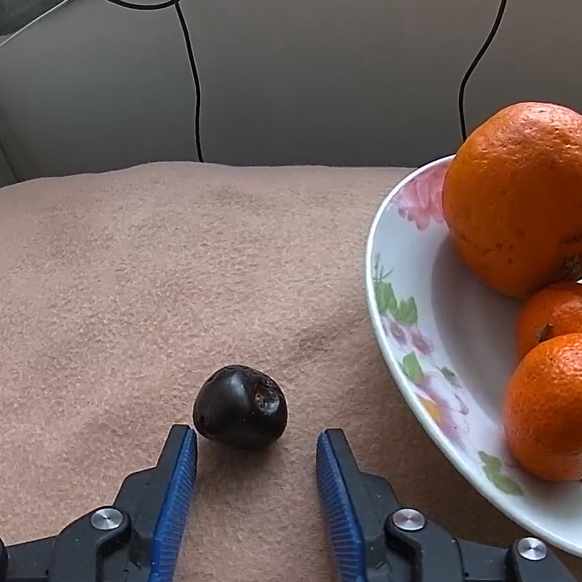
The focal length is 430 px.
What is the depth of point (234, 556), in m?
0.111
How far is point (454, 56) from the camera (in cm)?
25.5
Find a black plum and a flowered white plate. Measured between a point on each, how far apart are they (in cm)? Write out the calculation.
Black plum: pixel (242, 406), depth ≈ 11.4 cm
Flowered white plate: pixel (394, 324), depth ≈ 11.6 cm
Gap across the image ≈ 4.8 cm
Depth gap = 11.6 - 11.4 = 0.2 cm
Straight-line distance = √(gap across the image² + depth gap²) = √(4.8² + 0.2²) = 4.8 cm
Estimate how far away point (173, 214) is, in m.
0.209
